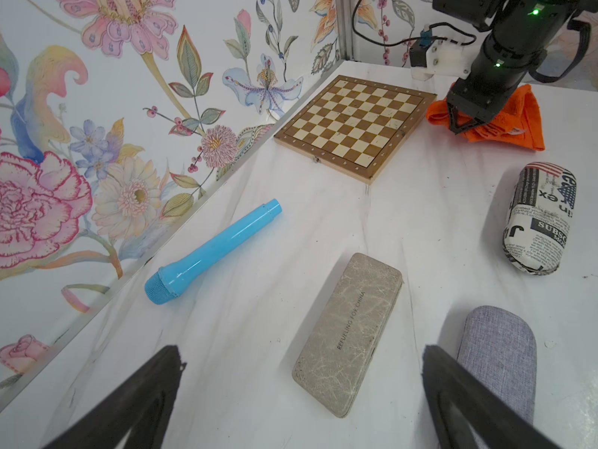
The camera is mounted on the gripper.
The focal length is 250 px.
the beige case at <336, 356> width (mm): 67
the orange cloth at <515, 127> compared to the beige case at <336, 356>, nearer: beige case
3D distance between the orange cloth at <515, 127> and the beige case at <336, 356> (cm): 41.3
